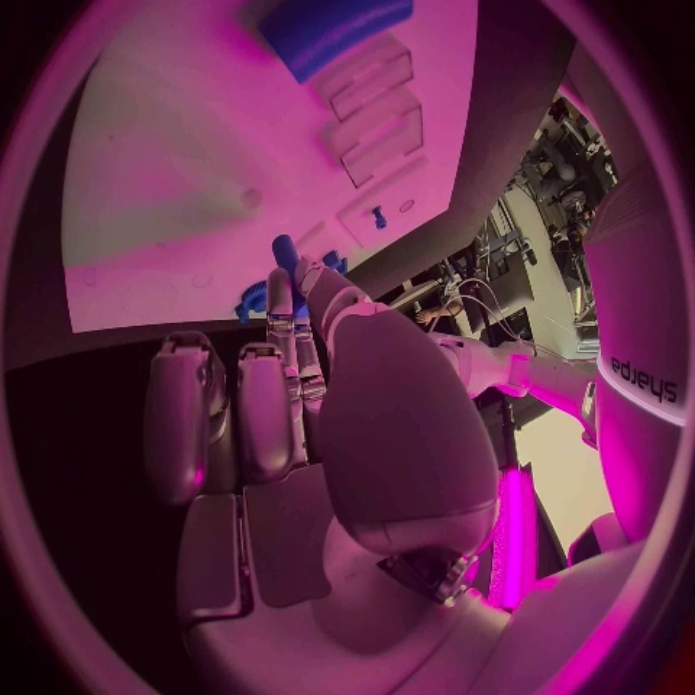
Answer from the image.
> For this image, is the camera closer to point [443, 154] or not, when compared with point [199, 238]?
no
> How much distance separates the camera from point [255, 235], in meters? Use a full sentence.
Along the camera's viewing axis, point [255, 235] is 0.170 m out.
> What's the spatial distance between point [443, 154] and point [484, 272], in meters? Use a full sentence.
Point [484, 272] lies at a distance from point [443, 154] of about 1.541 m.
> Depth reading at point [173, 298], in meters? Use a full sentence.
In this image, the depth of point [173, 298] is roughly 0.171 m.
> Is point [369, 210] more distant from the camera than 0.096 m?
yes
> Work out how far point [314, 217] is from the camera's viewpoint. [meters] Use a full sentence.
Point [314, 217] sits 0.190 m from the camera.
